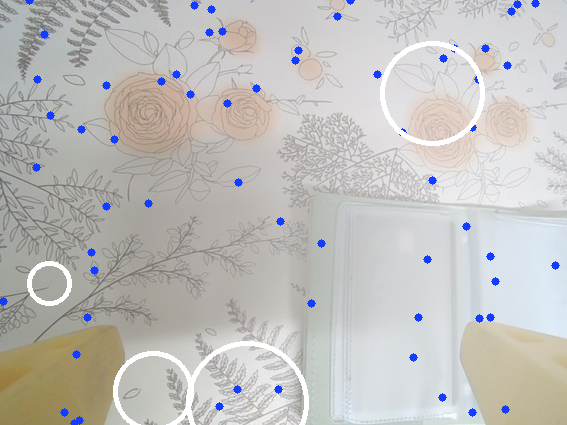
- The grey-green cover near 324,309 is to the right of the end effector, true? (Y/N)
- Y
